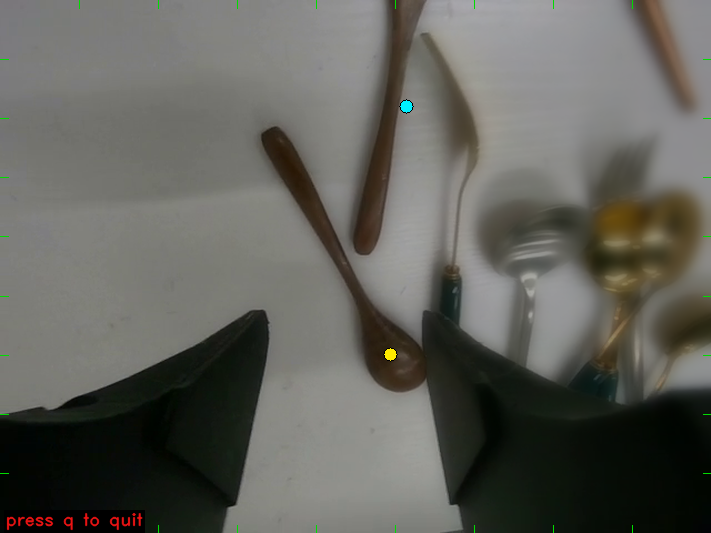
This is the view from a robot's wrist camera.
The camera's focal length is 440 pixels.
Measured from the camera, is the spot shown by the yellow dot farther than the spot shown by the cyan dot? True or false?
True.
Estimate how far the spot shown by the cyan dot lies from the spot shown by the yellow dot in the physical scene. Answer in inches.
4.9 inches.
